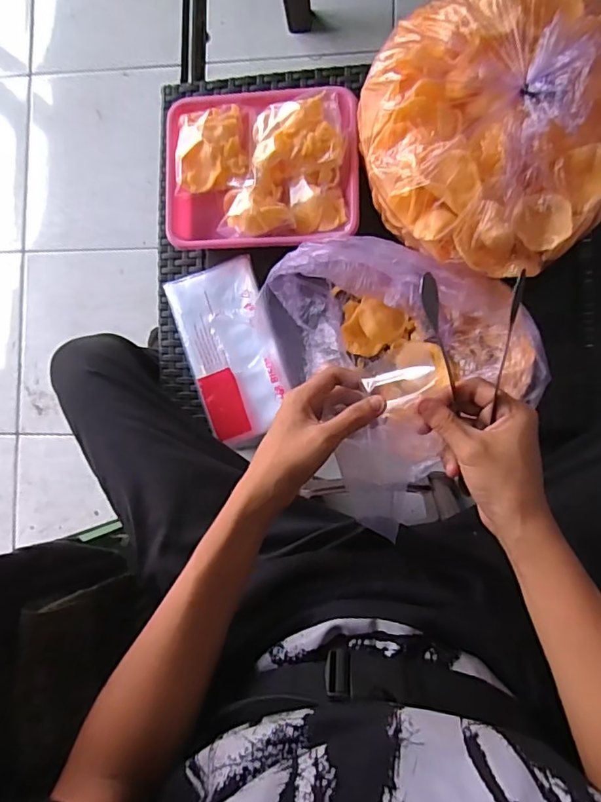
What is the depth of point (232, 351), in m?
0.604
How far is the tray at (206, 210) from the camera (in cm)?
59.2
